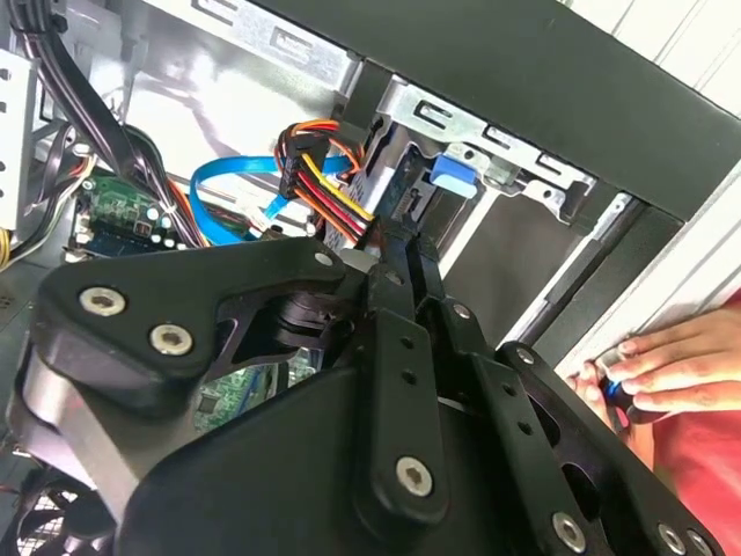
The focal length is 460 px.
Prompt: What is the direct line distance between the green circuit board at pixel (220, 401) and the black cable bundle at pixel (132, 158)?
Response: 27.6 centimeters.

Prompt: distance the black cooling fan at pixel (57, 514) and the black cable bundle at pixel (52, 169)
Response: 26.9 centimeters.

